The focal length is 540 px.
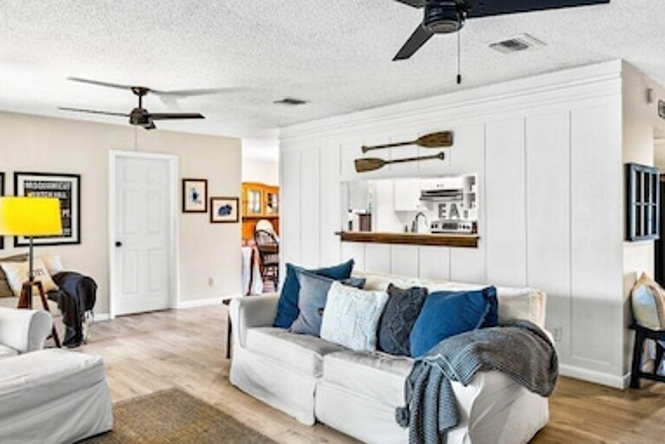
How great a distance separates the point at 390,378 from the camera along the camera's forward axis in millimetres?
2795

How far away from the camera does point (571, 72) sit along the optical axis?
4.03 metres

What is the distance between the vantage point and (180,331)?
19.3ft

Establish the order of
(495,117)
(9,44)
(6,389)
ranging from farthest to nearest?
(495,117) → (9,44) → (6,389)

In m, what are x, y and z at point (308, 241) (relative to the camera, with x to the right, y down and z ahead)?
(-0.27, 0.23, 6.40)

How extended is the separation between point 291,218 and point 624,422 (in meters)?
4.28

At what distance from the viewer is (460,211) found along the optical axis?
4.96 metres

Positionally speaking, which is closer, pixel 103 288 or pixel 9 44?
pixel 9 44

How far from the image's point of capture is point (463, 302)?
2985 millimetres

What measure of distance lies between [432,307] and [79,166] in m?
4.98

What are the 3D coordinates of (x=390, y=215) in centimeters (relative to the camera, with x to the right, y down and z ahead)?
(62, -7, 564)

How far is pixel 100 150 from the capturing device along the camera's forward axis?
6.56m

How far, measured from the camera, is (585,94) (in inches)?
157

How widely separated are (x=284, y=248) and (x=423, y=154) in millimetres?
2346

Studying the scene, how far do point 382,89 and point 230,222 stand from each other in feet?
12.4

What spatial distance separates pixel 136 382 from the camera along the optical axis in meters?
4.15

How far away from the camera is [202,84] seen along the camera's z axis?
4669 millimetres

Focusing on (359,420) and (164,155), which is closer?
(359,420)

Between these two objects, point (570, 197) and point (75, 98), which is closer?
point (570, 197)

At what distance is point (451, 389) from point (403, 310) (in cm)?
82

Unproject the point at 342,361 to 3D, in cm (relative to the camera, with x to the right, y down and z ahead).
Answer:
(6, 79, 308)

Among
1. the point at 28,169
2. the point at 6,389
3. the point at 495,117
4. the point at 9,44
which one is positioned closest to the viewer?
the point at 6,389

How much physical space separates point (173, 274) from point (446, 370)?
17.9 ft
